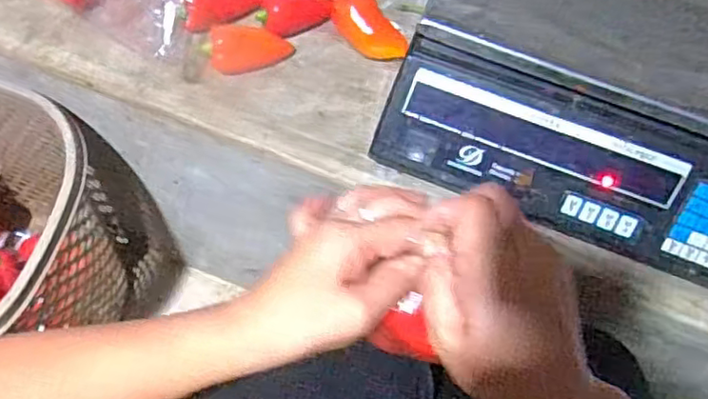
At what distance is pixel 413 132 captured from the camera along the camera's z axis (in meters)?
0.558

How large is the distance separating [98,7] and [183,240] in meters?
0.349

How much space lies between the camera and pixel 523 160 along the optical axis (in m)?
0.549

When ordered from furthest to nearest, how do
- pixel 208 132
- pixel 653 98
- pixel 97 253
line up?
pixel 97 253 > pixel 208 132 > pixel 653 98

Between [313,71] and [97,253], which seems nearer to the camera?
[313,71]

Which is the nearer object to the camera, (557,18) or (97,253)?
(557,18)

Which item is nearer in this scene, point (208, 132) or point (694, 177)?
point (694, 177)

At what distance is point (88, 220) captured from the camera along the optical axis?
2.258 feet

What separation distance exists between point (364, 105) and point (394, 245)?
12.30 inches

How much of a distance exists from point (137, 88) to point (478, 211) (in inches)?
16.82

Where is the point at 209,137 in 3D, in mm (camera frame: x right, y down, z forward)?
(-146, -62, 602)

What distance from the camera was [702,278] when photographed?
553mm

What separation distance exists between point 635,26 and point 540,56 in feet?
0.275

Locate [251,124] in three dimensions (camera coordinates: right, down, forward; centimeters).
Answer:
(-10.1, -7.3, 58.9)

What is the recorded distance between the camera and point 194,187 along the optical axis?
0.722m

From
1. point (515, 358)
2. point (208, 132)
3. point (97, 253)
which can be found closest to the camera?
point (515, 358)

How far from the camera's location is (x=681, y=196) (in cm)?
54.6

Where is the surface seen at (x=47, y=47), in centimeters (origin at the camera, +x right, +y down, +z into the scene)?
(-31.3, -15.5, 59.3)

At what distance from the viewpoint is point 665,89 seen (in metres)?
0.531

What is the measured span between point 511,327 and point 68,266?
530mm

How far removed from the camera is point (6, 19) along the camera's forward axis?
62.7 centimetres

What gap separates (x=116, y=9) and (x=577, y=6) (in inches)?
17.34

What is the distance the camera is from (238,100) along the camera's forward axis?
1.985 ft
